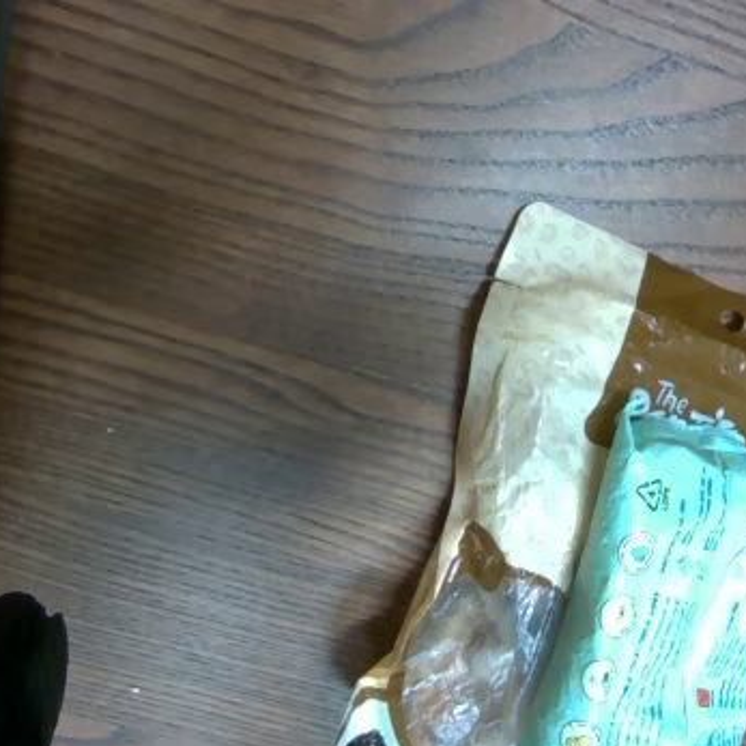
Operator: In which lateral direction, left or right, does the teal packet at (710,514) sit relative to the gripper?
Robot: Right.
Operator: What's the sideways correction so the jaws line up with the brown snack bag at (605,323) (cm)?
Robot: 6.8 cm right.
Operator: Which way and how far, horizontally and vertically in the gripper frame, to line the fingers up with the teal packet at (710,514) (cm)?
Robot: 9.6 cm right, then 5.2 cm down.
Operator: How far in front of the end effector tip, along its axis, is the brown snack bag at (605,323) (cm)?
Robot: 13.1 cm.
